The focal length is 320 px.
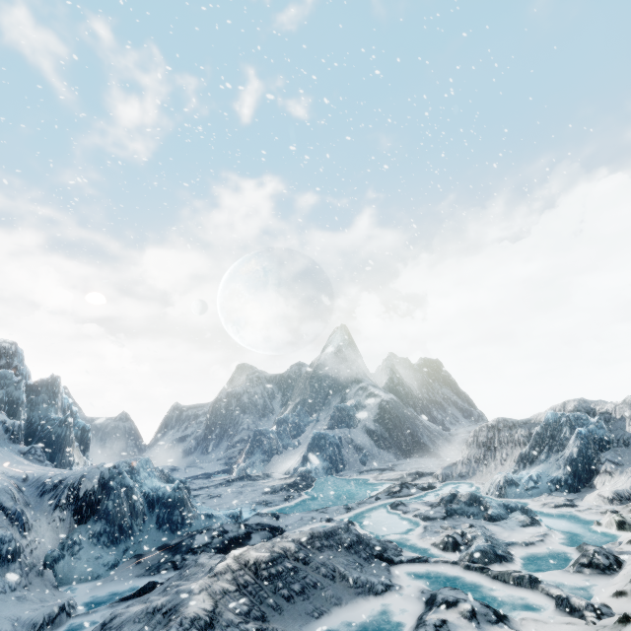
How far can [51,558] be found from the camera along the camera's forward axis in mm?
15695

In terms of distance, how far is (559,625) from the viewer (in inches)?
330

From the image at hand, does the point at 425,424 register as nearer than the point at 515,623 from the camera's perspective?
No

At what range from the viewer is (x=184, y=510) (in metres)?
21.2

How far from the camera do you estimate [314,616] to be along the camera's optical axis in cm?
1009

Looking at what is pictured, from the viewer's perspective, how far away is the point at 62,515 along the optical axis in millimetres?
17812

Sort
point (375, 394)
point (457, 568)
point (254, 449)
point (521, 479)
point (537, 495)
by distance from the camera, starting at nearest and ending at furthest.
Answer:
point (457, 568), point (537, 495), point (521, 479), point (254, 449), point (375, 394)

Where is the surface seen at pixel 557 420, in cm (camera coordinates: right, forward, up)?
(2020, 2633, -876)

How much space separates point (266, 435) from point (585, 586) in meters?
54.2

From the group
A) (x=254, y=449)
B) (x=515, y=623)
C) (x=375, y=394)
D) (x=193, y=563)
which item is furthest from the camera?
(x=375, y=394)

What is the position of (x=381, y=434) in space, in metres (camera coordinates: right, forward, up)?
(11.03, 53.06, -19.98)

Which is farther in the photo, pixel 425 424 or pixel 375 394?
pixel 375 394

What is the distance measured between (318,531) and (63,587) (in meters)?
12.6

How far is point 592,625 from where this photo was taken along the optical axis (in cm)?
807

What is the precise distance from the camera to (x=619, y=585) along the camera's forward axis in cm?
983

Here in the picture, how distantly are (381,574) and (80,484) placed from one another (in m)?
18.1

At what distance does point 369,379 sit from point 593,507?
5637cm

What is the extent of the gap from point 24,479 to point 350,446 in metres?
41.0

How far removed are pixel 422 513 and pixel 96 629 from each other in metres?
17.1

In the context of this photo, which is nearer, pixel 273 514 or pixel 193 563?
pixel 193 563

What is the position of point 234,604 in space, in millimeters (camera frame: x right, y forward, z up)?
(-2510, 9734, -8928)

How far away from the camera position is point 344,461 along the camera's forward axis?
1870 inches

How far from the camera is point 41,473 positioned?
800 inches
